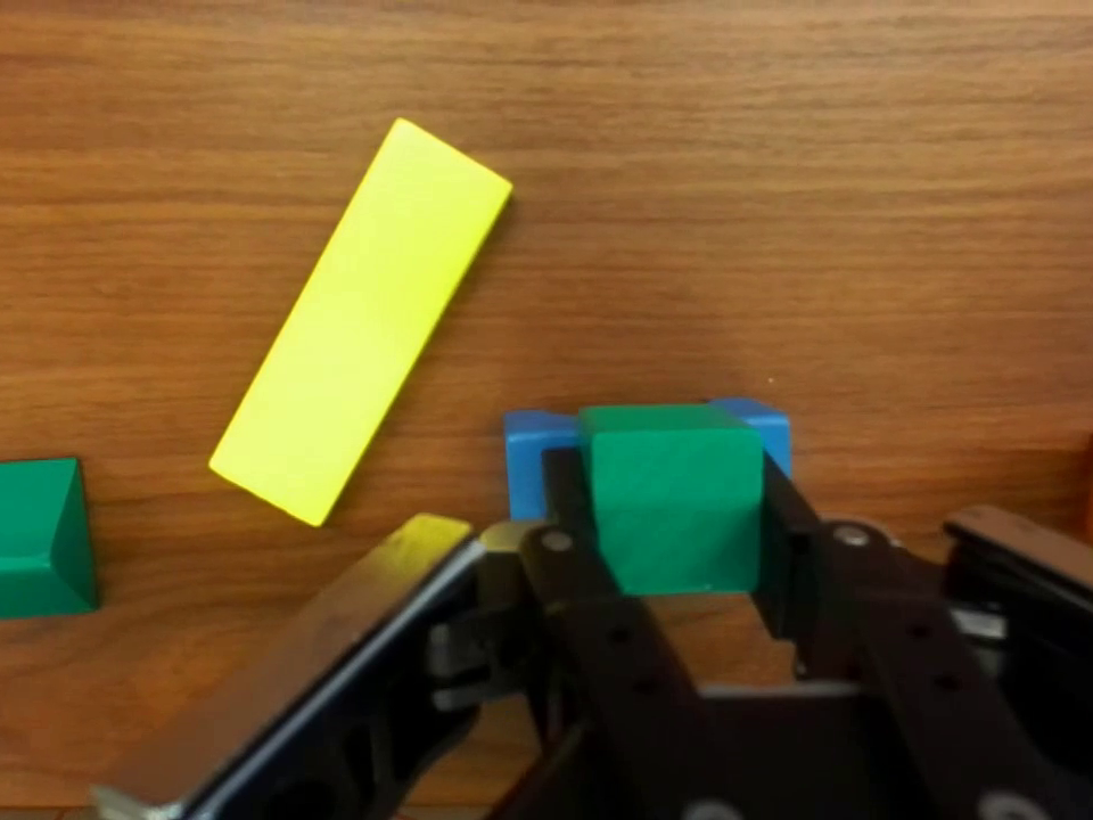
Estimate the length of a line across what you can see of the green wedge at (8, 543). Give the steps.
Real size ≈ 3.8 cm
Opposite edges: (4, 462), (13, 617)
Size in the image = sqrt((13 - 4)^2 + (617 - 462)^2) = 155 px
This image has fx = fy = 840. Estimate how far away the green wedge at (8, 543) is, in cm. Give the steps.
Depth = focal length * real size / size in the image = 840 * 3.8 / 155 = 20.6 cm
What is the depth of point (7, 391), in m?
0.203
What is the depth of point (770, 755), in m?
0.084
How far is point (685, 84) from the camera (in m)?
0.194
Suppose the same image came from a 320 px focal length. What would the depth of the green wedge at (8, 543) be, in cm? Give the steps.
Depth = focal length * real size / size in the image = 320 * 3.8 / 155 = 7.8 cm
